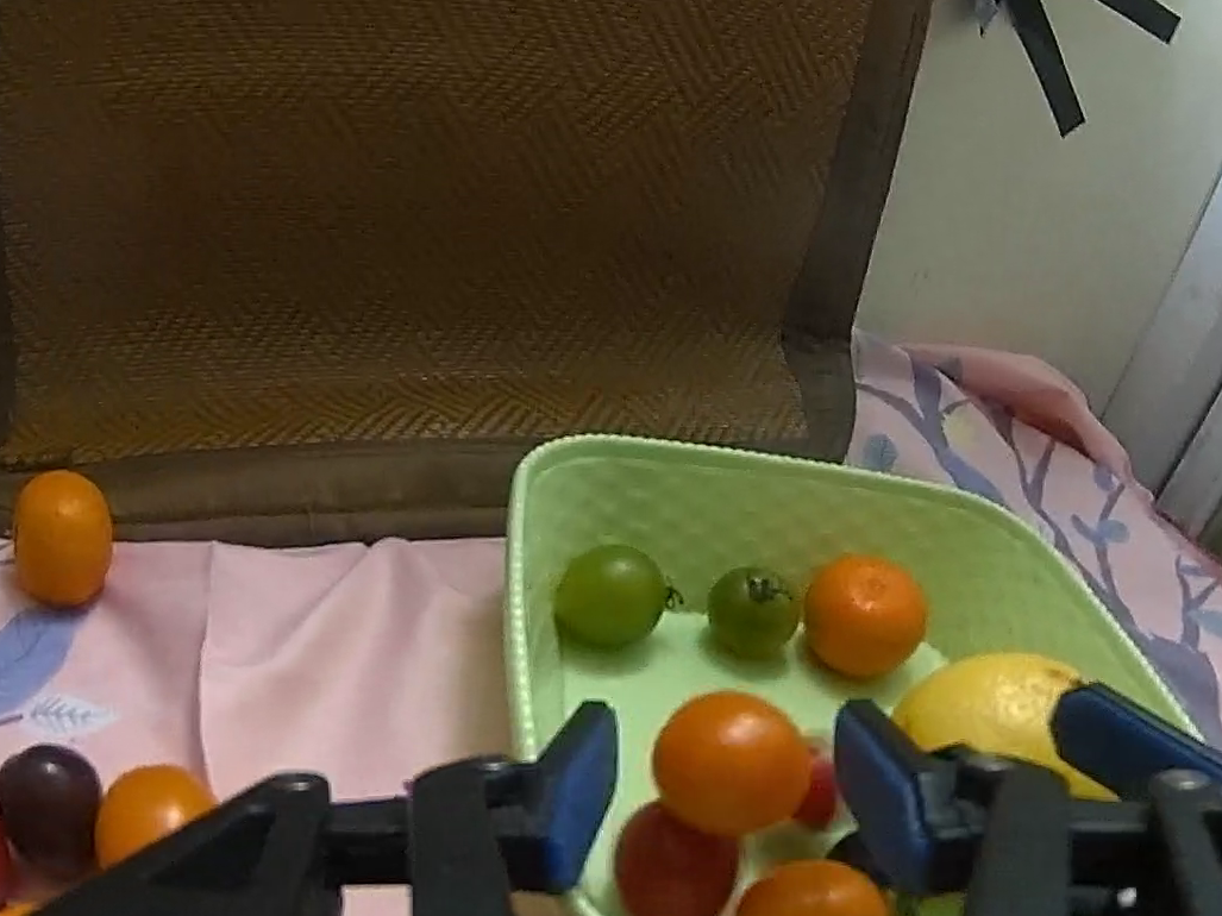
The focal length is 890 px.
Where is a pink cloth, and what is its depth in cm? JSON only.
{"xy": [357, 666], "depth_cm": 20.9}
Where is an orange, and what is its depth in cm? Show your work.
Location: (866, 613)
Edges: (865, 556), (865, 679)
Span in the image = 679 − 556 = 123 px
Actual span ≈ 3.7 cm
Distance from the camera = focal length × actual span / span in the image = 890 × 3.7 / 123 = 26.8 cm
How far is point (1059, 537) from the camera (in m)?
0.409
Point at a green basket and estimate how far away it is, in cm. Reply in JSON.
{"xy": [707, 510], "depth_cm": 26.3}
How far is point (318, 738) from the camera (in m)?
0.185
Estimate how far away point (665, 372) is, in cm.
35.3
